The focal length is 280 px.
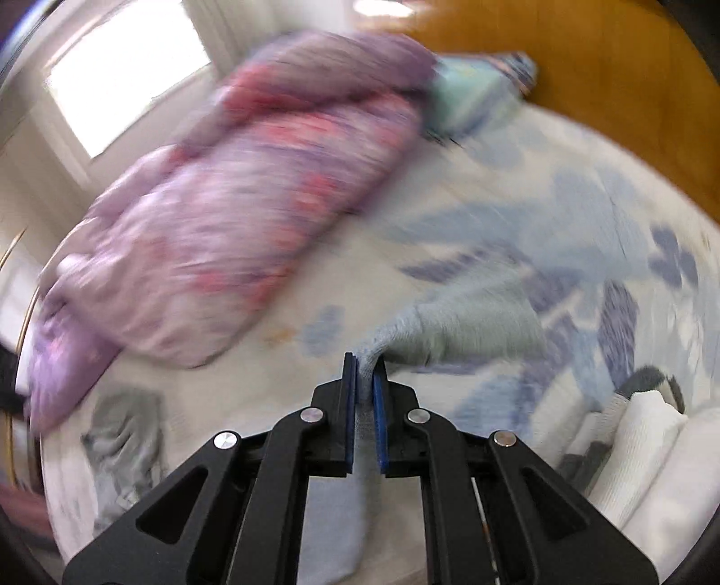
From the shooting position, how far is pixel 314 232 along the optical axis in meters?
0.471

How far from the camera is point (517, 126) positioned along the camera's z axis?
51.0 cm

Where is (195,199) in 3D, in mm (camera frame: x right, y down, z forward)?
(-315, -180, 438)

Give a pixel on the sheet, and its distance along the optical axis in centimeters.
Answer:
(540, 216), 38.0 centimeters

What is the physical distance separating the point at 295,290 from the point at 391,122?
15.50 inches

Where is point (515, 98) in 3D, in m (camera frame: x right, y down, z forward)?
(0.431, -0.545, 0.538)

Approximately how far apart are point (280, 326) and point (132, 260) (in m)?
0.371

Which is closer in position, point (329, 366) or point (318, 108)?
point (329, 366)

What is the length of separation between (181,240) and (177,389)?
26.7 cm

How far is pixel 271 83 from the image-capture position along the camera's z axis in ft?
1.282

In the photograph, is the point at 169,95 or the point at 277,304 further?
the point at 169,95

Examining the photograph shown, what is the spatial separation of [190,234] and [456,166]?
52.3 cm

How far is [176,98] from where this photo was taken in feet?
5.414

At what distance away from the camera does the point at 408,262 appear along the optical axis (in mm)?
401

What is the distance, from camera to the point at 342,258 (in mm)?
440

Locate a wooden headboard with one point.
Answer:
[562, 59]

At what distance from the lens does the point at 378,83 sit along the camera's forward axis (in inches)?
17.08

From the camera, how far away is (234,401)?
0.351 metres

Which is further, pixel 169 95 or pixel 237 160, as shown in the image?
pixel 169 95
